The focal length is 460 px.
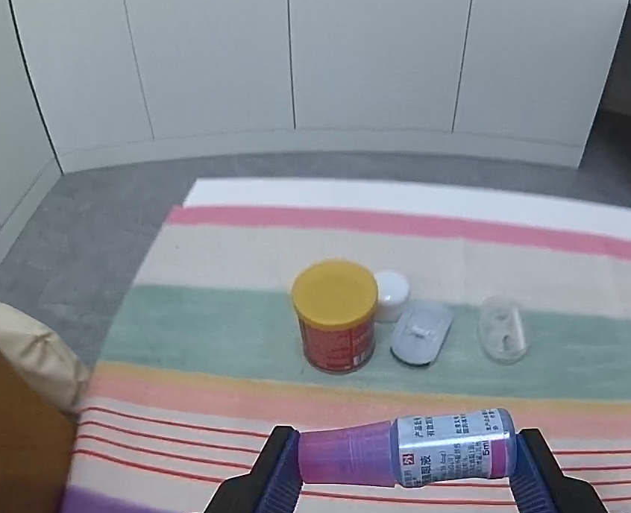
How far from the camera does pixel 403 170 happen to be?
1.30 m

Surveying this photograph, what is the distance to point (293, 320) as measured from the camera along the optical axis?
0.36 m

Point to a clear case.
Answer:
[500,330]

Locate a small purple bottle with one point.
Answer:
(414, 450)

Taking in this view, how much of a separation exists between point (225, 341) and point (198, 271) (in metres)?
0.09

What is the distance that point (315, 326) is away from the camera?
28.5cm

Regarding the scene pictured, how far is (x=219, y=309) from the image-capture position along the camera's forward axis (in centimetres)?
37.4

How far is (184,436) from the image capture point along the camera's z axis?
29.4 cm

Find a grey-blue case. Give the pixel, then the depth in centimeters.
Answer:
(421, 334), 32.7 centimeters

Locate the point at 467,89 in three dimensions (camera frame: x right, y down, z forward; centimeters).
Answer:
(40.7, -48.8, 118.8)

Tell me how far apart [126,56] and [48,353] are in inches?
46.17

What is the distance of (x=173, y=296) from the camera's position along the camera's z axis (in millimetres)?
390

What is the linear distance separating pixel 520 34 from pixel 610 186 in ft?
1.91

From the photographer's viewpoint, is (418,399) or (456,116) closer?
(418,399)

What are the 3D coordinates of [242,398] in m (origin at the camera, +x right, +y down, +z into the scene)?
(-0.054, 0.099, 0.313)

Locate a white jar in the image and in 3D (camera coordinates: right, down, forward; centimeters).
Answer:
(391,292), at (5.7, 2.7, 34.2)

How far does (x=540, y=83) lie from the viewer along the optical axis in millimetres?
1126

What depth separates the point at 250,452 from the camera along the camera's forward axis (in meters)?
0.28

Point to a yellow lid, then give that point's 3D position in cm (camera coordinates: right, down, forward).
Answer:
(335, 315), at (1.2, 3.7, 28.5)

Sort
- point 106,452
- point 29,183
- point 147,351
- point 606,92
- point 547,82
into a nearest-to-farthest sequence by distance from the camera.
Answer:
1. point 106,452
2. point 147,351
3. point 547,82
4. point 29,183
5. point 606,92

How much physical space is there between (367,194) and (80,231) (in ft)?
3.55

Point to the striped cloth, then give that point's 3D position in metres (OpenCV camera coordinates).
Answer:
(481,251), at (0.151, -0.006, 0.399)

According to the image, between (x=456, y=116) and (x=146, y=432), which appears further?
(x=456, y=116)
